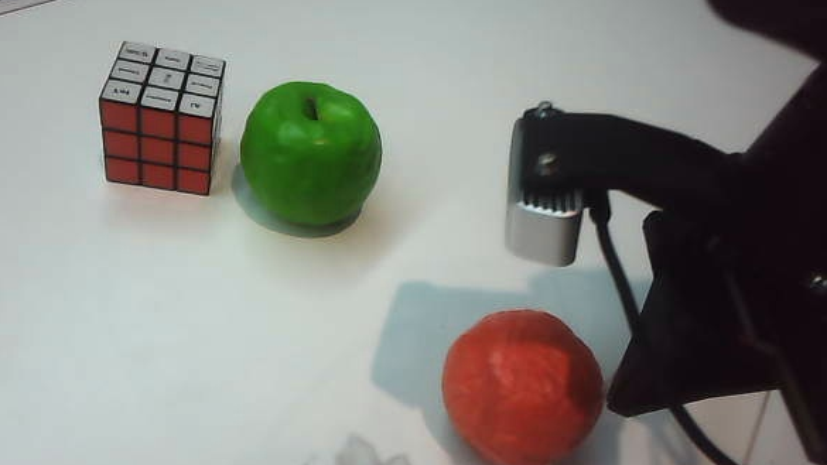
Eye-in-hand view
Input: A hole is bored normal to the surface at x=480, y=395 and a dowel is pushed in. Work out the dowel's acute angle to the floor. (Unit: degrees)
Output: 22
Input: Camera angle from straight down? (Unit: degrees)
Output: 47
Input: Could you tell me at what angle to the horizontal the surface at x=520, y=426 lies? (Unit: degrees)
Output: 66
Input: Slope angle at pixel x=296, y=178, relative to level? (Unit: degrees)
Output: 77
